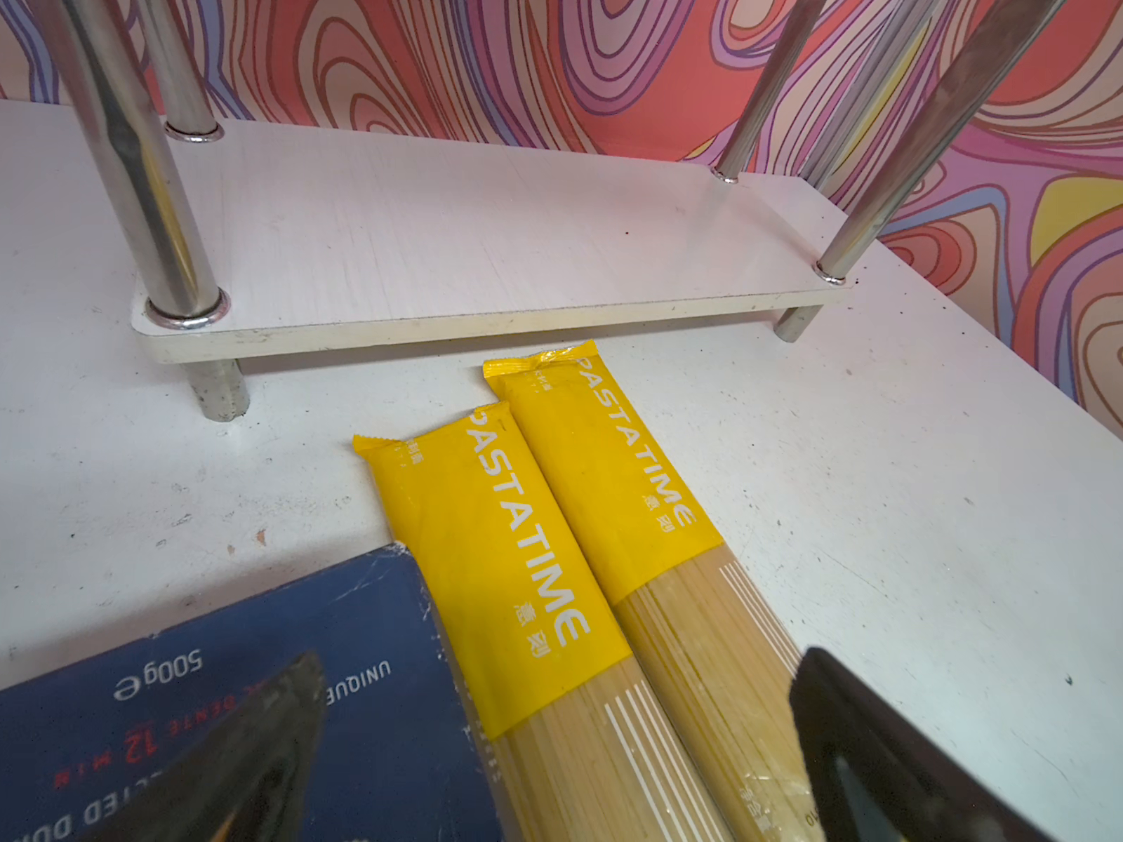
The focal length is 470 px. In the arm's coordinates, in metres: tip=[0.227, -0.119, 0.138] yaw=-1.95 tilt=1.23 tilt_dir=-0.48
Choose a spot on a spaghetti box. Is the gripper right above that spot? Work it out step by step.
Spaghetti box: pixel (20, 767)
Spot straight below the gripper: (495, 750)
Gap right in the image ~ -0.112 m
Gap up in the image ~ -0.008 m
Image right, in the arm's axes = (cos(yaw), sin(yaw)) = (cos(-1.95), sin(-1.95)) = (-0.370, -0.929)
Image up, in the arm's axes = (-sin(yaw), cos(yaw)) = (0.929, -0.370)
Move = gap right * image right + gap up * image up = -0.112 * (-0.370, -0.929) + (-0.008) * (0.929, -0.370) = (0.034, 0.107) m
Goal = tip + move = (0.227, -0.119) + (0.034, 0.107) = (0.261, -0.012) m
Length of the move = sqrt(0.034**2 + 0.107**2) = 0.112 m
Lined up (within 0.02 m)? 0.112 >= 0.02, so no
